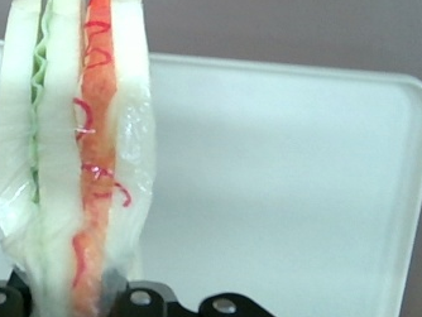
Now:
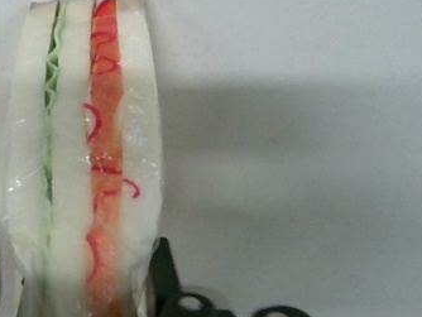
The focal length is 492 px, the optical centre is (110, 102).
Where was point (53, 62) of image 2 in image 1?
moved
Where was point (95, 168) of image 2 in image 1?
moved
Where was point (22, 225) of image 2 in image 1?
moved
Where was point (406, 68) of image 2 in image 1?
[356, 167]
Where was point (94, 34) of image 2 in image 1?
moved
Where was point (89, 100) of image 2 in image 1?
moved
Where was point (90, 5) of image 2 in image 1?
moved
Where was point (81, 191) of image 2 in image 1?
moved
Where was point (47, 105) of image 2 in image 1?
moved
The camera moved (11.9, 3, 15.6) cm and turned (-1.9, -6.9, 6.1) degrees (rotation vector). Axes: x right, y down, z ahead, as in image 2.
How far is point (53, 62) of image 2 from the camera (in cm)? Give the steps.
Same point in image 1: it moved, so can't triangulate
Depth by eye ≈ 17.5 cm
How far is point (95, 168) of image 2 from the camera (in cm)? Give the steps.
Same point in image 1: it moved, so can't triangulate
Depth by eye ≈ 15.1 cm
